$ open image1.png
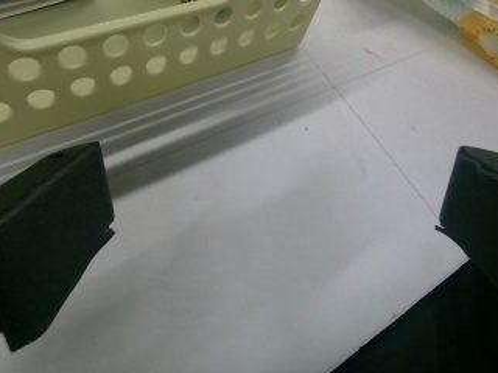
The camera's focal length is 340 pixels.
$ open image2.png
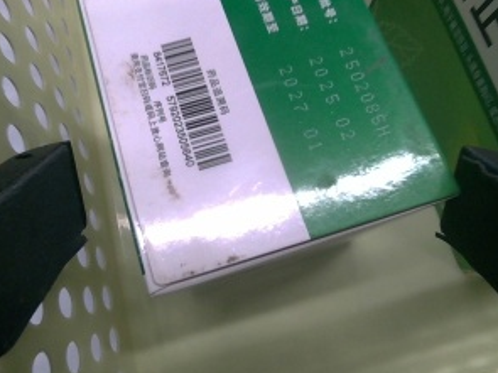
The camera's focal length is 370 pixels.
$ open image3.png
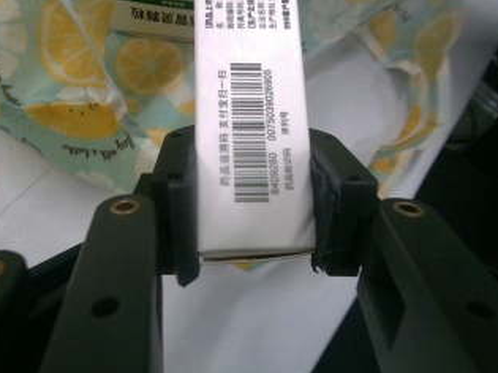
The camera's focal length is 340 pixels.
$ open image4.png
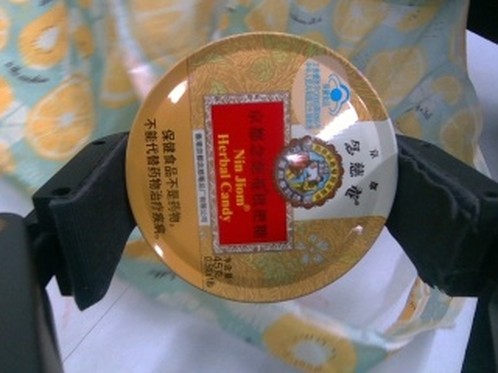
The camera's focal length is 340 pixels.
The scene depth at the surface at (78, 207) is 6.2 cm.
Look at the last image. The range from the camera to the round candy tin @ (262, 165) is 7.8 cm.
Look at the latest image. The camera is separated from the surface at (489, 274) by 6.7 cm.
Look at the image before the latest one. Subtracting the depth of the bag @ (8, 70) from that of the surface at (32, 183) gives 5.1 cm.
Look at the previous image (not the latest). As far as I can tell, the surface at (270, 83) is 8.4 cm from the camera.
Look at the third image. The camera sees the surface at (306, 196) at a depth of 7.9 cm.
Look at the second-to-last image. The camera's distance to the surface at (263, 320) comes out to 21.1 cm.
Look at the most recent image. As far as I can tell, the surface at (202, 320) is 20.6 cm from the camera.
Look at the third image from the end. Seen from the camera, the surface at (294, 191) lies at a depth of 8.6 cm.
